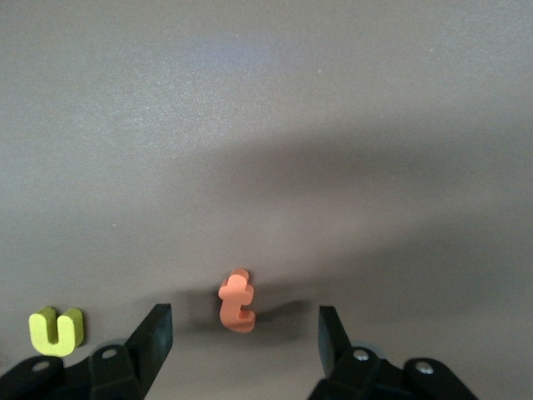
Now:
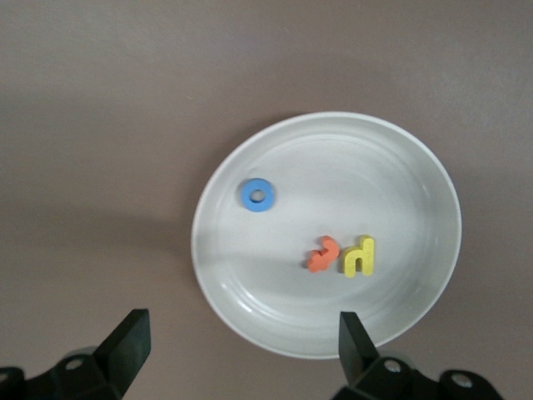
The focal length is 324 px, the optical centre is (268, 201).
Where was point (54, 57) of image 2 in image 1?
[482, 31]
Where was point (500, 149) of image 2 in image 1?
out of view
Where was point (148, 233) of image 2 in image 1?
out of view
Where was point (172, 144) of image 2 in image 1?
out of view
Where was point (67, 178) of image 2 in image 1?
[518, 217]
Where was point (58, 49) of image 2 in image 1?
[487, 14]
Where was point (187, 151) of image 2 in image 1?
out of view
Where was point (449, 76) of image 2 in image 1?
out of view
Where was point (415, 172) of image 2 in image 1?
out of view
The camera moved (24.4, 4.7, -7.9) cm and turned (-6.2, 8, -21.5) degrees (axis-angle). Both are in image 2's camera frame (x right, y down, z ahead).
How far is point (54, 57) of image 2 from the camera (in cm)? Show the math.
Same point in image 1: (482, 31)
Lens distortion: small
Without the rotation = (482, 31) rotated by (6.2, -8, 21.5) degrees = (481, 83)
Parallax in x = 481 - 54 = 427 px
Pixels from centre = 481 - 268 = 213 px
Depth = (focal length * move right - pixels from centre * move ahead) / parallax = (324 * 24.4 - 213 * (-7.9)) / 427 = (7905.6 - (-1682.7)) / 427 = 9588.3 / 427 = 22.5 cm
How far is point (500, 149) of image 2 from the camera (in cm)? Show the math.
Same point in image 1: out of view, so can't triangulate
Estimated depth: about 24.4 cm
